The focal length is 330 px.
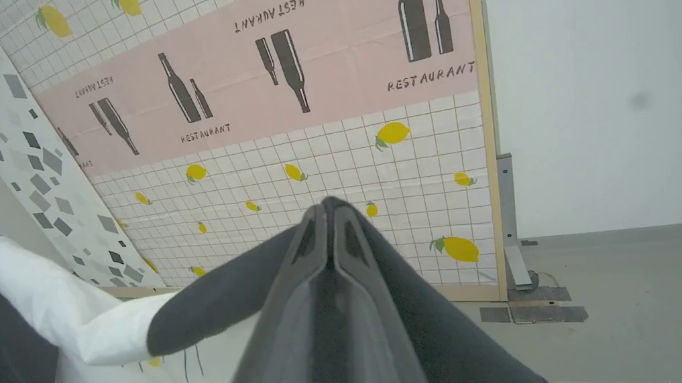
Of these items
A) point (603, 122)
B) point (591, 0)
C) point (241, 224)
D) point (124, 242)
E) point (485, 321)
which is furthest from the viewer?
point (124, 242)

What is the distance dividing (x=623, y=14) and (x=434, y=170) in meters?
0.504

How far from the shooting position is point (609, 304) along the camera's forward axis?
83.9cm

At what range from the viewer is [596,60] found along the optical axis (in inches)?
29.49

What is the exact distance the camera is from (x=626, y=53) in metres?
0.729

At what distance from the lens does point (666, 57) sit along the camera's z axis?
0.714 m

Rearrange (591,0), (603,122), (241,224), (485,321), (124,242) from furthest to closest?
(124,242) → (241,224) → (485,321) → (603,122) → (591,0)

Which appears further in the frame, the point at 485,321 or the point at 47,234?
the point at 47,234

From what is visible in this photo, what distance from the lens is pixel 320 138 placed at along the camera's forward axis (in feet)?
2.640

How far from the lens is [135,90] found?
85.4cm

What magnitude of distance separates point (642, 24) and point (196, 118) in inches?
41.26

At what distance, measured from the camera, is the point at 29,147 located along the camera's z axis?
3.546 feet

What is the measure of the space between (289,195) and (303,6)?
0.477 meters

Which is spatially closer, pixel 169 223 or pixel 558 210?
pixel 558 210

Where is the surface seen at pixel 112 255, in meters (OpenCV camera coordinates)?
(-0.957, 0.271, 1.310)

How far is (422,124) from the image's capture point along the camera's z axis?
727 millimetres

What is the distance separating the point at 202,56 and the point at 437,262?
80.3 centimetres

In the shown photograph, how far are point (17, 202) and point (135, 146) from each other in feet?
2.817

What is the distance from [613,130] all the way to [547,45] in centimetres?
26.8

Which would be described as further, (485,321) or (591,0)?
(485,321)

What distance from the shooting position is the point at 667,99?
75.3cm

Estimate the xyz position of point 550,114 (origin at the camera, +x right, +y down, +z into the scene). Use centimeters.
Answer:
(51.1, -19.0, 82.8)

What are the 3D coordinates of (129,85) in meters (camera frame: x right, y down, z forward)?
(-0.581, -0.292, 0.849)
